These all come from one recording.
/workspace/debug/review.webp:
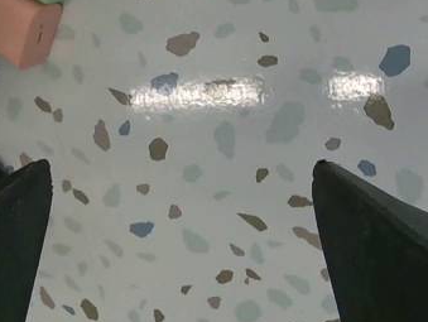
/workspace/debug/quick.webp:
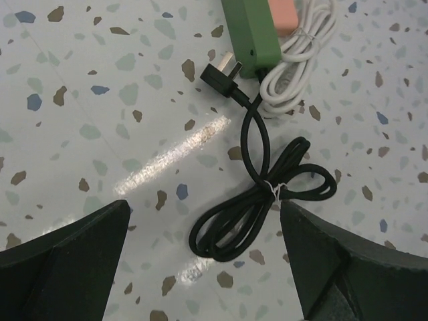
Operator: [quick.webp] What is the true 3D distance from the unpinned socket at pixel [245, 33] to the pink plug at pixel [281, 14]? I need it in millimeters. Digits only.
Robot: 57
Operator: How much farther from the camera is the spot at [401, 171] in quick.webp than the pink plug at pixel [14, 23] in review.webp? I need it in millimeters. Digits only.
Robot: 76
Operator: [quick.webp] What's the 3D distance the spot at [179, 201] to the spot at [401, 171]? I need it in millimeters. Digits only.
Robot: 290
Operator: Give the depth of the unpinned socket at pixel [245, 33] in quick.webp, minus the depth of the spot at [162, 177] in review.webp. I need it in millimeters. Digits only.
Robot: -48
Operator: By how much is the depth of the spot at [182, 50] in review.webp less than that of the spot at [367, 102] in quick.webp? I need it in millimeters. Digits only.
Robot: 71
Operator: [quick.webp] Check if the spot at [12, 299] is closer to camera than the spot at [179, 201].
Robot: Yes
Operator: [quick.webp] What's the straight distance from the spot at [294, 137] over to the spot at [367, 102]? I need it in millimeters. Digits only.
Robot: 123
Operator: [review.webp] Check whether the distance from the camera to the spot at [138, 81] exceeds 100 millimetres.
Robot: Yes
